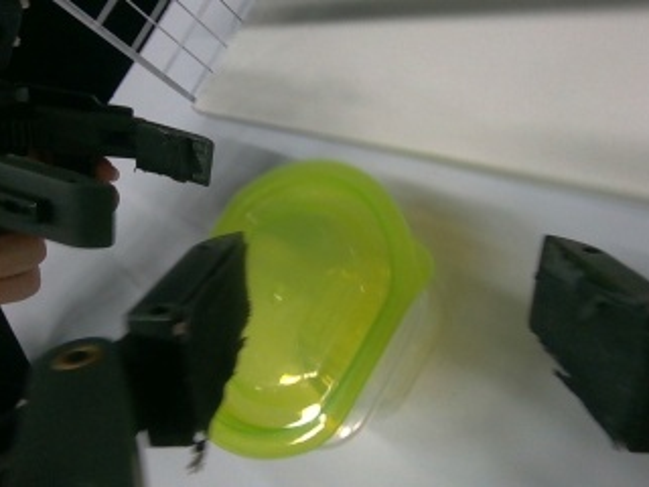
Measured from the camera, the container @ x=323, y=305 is 0.143m away.
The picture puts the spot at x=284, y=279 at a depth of 0.158m.
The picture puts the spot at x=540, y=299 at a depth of 0.100m.
